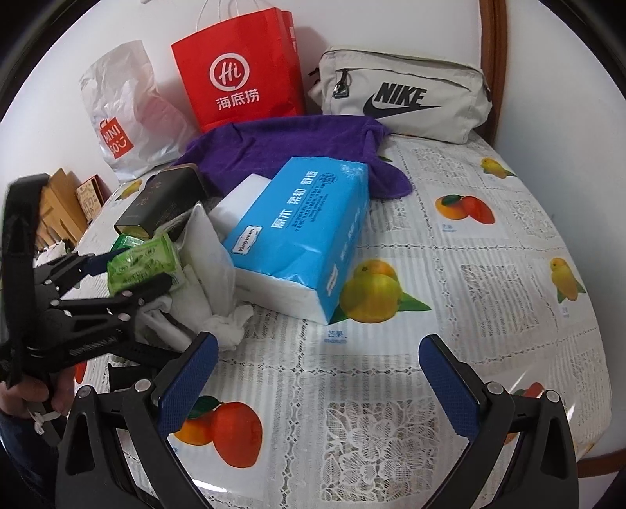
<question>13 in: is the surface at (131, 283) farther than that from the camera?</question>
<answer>No.</answer>
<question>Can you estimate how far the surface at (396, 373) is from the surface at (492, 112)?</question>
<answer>26.8 in.</answer>
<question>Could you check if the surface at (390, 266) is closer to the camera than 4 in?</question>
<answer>No.</answer>
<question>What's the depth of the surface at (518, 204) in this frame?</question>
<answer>10.0 in.</answer>
